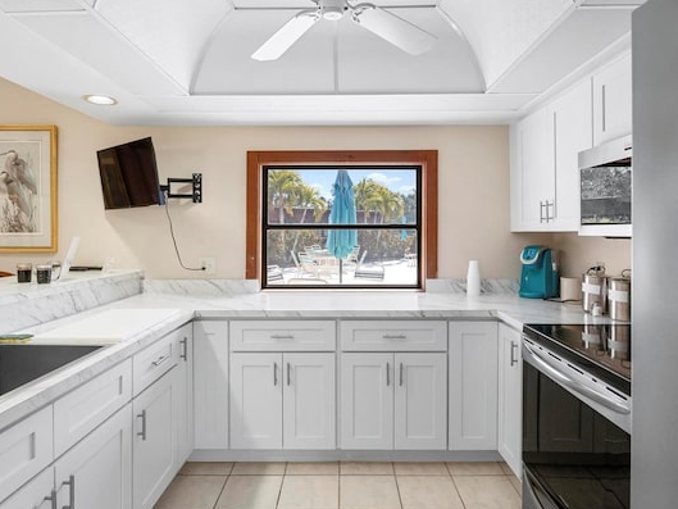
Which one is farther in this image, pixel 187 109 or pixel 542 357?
pixel 187 109

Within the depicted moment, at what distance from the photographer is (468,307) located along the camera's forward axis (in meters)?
2.77

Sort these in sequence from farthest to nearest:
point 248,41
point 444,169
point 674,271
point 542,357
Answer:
point 444,169 > point 248,41 > point 542,357 > point 674,271

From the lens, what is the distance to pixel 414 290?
3.47m

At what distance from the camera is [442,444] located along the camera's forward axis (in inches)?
107

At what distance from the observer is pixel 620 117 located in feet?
6.72

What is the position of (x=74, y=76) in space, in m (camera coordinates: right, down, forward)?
(-1.33, -0.90, 2.39)

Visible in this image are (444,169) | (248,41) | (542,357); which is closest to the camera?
(542,357)

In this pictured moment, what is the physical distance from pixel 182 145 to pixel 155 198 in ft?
1.54

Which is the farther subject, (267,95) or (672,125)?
(267,95)

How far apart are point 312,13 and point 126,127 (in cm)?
217

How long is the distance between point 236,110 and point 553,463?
251 cm

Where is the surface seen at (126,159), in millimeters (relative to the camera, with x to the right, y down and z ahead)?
(-1421, -634, 3171)

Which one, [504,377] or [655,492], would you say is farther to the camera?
[504,377]

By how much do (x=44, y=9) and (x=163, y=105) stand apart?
114 cm

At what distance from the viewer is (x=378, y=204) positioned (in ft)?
11.5

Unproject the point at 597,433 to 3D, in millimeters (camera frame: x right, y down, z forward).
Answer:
(810, 561, 1498)

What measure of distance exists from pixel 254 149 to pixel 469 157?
152cm

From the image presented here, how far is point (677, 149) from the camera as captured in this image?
1.00m

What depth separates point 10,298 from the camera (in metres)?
2.04

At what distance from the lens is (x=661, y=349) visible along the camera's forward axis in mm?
1055

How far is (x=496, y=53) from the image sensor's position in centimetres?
241

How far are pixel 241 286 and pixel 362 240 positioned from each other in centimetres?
93
